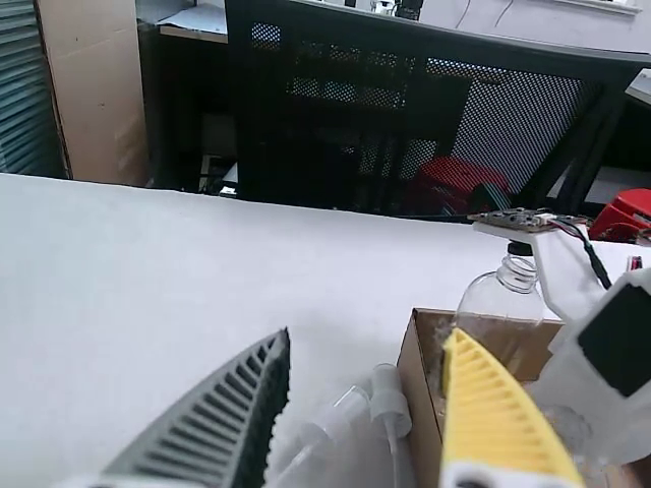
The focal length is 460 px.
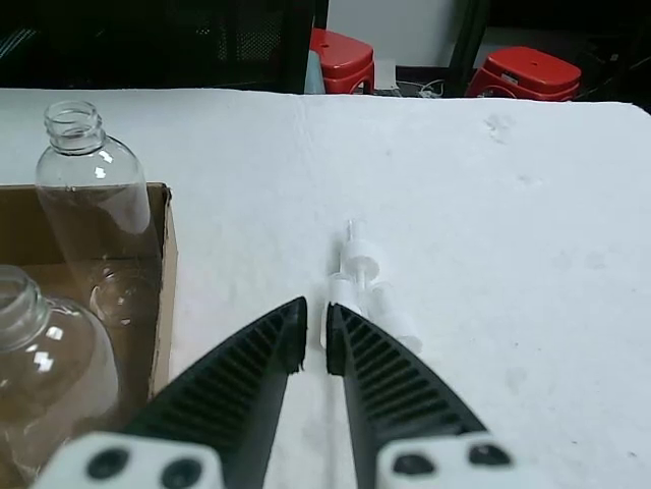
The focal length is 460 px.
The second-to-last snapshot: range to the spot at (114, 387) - 323 mm
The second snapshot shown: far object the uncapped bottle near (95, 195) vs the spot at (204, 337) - the spot at (204, 337)
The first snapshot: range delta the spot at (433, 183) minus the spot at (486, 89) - 117 mm
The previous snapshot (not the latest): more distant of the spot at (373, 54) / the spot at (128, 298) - the spot at (373, 54)
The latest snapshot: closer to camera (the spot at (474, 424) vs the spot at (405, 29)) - the spot at (474, 424)
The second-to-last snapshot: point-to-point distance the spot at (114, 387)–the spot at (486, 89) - 622 mm
